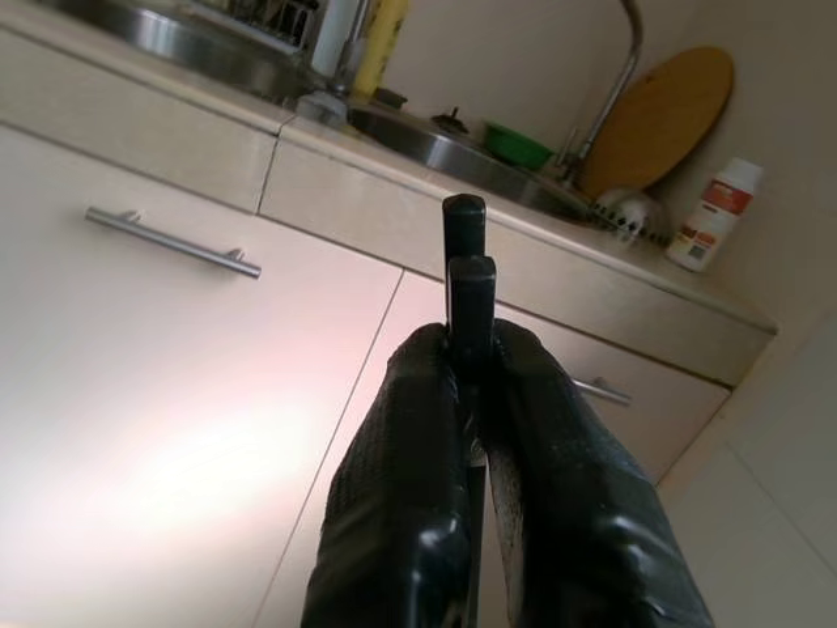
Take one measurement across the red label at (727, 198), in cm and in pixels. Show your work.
Physical size ~ 4.5 cm
Edge pixels: (707, 190), (745, 205)
Size in pixels = sqrt((745 - 707)**2 + (205 - 190)**2) = 41 px
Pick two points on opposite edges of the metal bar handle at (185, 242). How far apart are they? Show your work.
Physical size ~ 14.8 cm
Edge pixels: (88, 208), (261, 269)
Size in pixels = sqrt((261 - 88)**2 + (269 - 208)**2) = 183 px
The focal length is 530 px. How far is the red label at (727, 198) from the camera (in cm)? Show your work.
Depth = focal length * physical size / size in pixels = 530 * 4.5 / 41 = 58.2 cm
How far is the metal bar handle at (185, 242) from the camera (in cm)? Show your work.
Depth = focal length * physical size / size in pixels = 530 * 14.8 / 183 = 42.9 cm
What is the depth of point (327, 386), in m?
0.56
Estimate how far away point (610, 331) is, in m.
0.54
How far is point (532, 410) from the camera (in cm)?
7.0
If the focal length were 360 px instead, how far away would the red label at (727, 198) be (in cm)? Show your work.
Depth = focal length * physical size / size in pixels = 360 * 4.5 / 41 = 39.5 cm
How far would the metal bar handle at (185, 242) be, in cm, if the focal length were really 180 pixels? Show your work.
Depth = focal length * physical size / size in pixels = 180 * 14.8 / 183 = 14.6 cm
